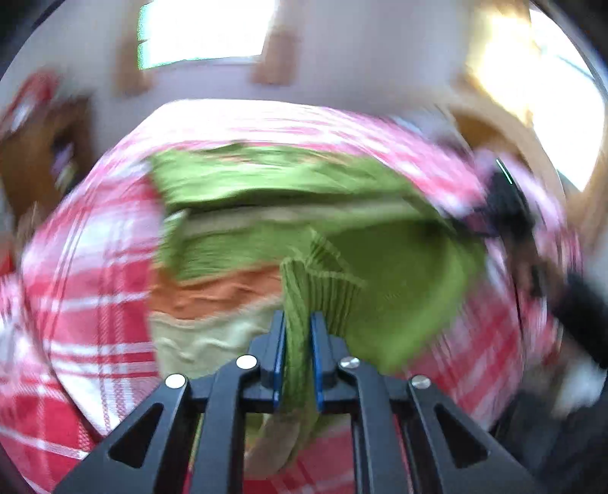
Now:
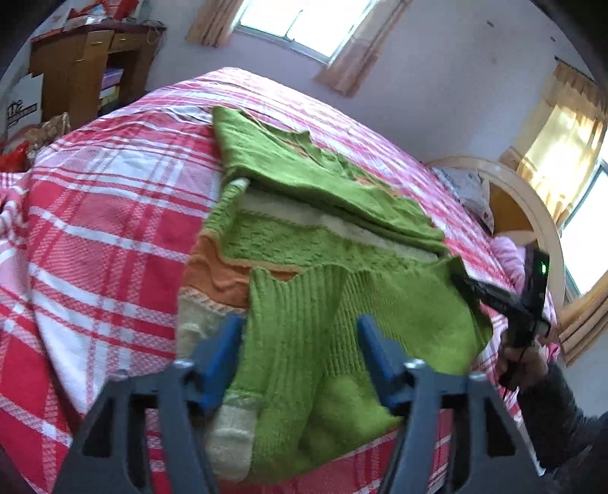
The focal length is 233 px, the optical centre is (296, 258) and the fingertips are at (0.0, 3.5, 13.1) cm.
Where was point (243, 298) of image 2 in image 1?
[202, 310]
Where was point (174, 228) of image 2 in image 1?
[137, 274]
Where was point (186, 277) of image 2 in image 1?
[150, 307]
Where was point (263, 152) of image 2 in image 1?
[196, 178]
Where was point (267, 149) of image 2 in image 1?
[200, 174]
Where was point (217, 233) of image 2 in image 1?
[165, 264]
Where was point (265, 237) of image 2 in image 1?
[212, 252]
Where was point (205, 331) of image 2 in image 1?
[177, 343]
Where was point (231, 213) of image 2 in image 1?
[175, 243]
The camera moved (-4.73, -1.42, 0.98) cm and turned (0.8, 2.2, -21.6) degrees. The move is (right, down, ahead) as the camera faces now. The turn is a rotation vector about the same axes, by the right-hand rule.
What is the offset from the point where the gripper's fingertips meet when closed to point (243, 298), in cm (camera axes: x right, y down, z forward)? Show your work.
In image 1: (202, 310)
Lens distortion: too large to triangulate
Depth by eye ≈ 13.6 cm
Right of the camera = (x - centre x) × depth / focal length = (243 - 296) × 13.6 / 233 = -3.1 cm
Down from the camera = (y - centre y) × depth / focal length = (298 - 258) × 13.6 / 233 = 2.3 cm
From the fingertips = (right, down, depth) - fingertips = (-3.1, 2.3, 13.6) - (0.0, 3.5, 13.1) = (-3.1, -1.2, 0.5) cm
Between the fingers? maybe
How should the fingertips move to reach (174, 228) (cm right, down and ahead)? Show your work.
In image 1: (137, 274)
Lens distortion: too large to triangulate
Depth by eye ≈ 14.1 cm
Right of the camera ≈ -8.3 cm
Down from the camera ≈ -2.0 cm
From the fingertips = (right, down, depth) - fingertips = (-8.3, -2.0, 14.1) - (0.0, 3.5, 13.1) = (-8.3, -5.5, 1.0) cm
Between the fingers? no
